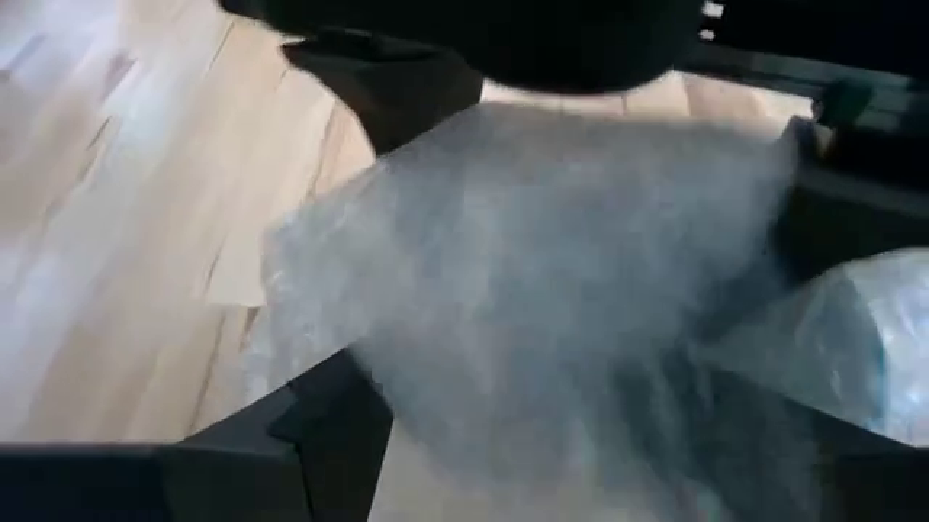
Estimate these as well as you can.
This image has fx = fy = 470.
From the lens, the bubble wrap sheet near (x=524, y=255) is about 9.0 centimeters away.
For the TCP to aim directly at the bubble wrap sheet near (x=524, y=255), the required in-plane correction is 0.1 centimeters to the right and 2.6 centimeters up.
